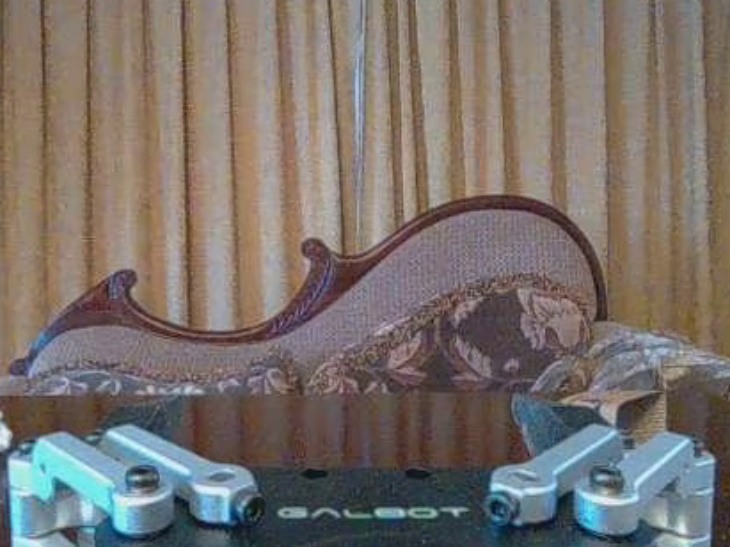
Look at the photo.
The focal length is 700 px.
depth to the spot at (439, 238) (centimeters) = 196
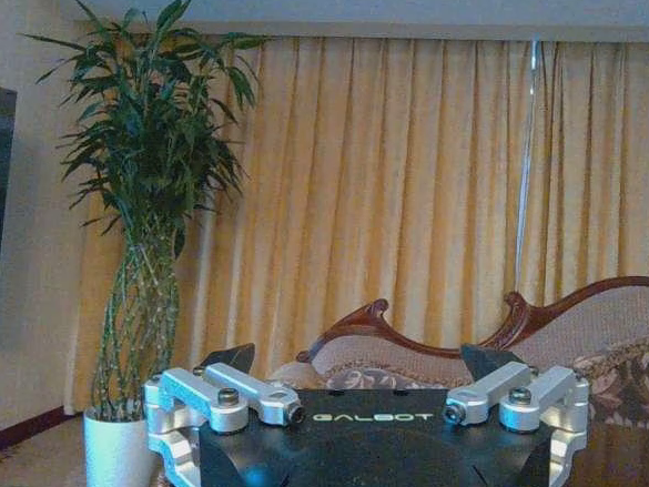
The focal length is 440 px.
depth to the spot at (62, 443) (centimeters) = 225
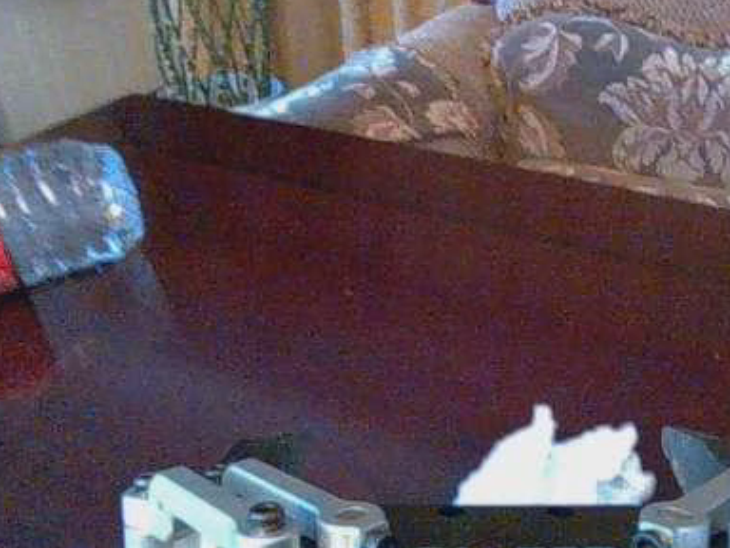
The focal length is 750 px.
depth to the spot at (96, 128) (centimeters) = 56
